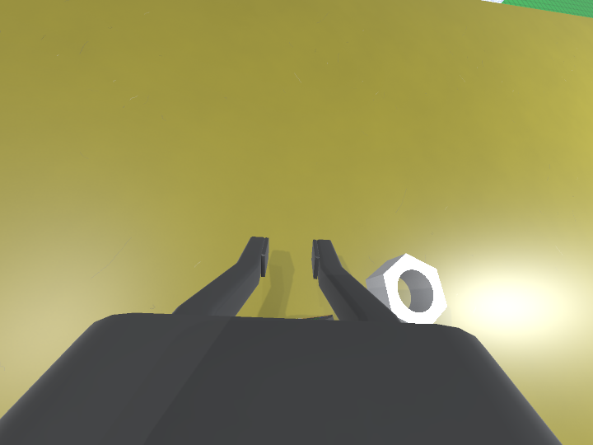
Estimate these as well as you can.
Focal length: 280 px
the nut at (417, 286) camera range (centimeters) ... 17.7
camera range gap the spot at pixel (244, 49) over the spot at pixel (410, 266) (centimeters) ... 4.9
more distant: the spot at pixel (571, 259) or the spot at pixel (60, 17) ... spot at pixel (571, 259)
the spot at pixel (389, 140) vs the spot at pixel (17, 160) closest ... spot at pixel (17, 160)
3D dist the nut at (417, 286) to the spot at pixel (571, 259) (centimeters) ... 17.5
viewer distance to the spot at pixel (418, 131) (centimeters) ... 24.2
